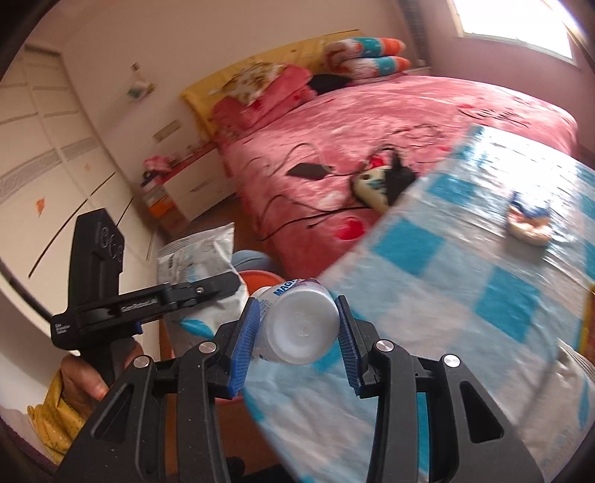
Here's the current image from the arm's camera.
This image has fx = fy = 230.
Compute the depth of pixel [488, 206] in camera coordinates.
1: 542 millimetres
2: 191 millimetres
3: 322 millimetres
2
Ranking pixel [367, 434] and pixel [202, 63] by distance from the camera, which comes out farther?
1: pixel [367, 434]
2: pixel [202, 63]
2
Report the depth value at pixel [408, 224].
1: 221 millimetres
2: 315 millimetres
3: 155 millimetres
1
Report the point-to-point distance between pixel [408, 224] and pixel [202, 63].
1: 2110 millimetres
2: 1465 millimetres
1
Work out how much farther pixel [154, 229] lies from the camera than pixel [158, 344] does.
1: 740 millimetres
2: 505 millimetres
1
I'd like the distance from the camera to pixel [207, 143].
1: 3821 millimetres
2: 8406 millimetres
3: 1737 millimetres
3
